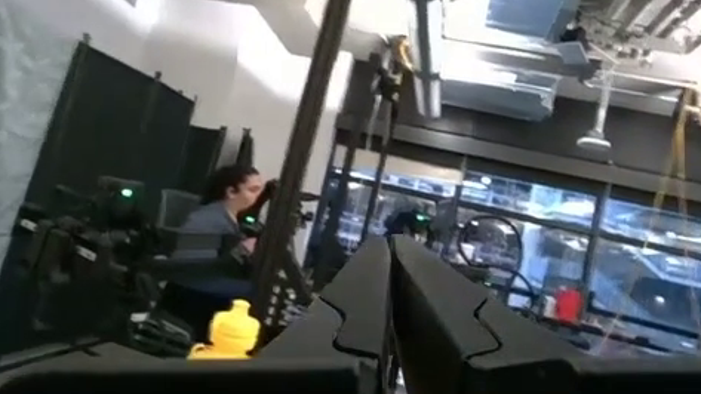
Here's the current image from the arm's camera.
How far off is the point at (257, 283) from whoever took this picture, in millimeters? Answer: Looks like 830 millimeters.
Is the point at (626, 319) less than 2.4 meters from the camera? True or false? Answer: False.
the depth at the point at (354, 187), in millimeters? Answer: The depth is 4327 millimeters.
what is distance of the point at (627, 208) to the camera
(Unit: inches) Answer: It's 164.4 inches away.
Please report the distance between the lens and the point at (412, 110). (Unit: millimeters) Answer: 4476 millimeters.
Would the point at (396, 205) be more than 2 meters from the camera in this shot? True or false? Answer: True.
